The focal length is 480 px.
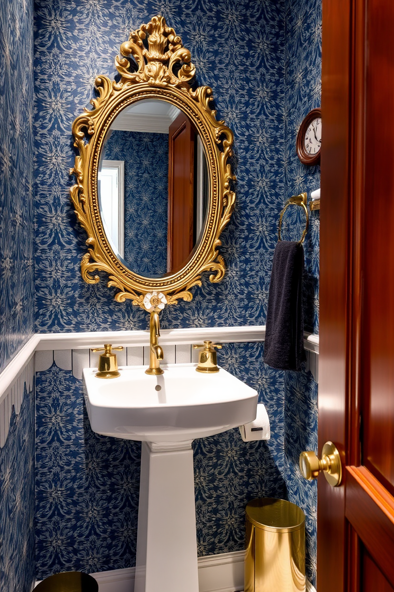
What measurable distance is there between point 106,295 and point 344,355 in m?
1.25

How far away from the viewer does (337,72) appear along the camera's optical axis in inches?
28.6

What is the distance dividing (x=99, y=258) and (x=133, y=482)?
2.84 feet

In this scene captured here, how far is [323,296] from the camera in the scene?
79 centimetres

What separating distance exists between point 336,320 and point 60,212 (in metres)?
1.30

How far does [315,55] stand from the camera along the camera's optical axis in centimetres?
171

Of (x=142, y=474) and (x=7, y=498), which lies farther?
(x=142, y=474)

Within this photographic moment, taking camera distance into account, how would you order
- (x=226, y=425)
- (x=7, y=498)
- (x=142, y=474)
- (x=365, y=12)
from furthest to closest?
(x=142, y=474)
(x=226, y=425)
(x=7, y=498)
(x=365, y=12)

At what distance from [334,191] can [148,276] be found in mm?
1168

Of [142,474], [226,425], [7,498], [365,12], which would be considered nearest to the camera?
[365,12]

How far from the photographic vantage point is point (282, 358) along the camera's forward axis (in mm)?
1705

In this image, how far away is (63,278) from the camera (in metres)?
1.77

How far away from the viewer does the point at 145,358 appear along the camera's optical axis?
73.3 inches

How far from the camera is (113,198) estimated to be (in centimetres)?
179

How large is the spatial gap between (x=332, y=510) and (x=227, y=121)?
156 cm

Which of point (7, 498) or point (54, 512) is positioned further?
point (54, 512)

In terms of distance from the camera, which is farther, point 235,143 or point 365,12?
point 235,143

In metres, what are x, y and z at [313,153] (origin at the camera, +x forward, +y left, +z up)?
(1.71, -0.41, 0.50)

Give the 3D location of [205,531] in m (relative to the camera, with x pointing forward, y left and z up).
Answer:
(1.94, -0.03, -0.95)

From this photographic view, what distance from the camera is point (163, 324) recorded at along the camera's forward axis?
1.89 meters

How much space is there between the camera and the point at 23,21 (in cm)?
145

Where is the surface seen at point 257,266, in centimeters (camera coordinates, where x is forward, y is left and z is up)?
(198, -25, 12)

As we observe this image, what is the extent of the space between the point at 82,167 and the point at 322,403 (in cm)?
131
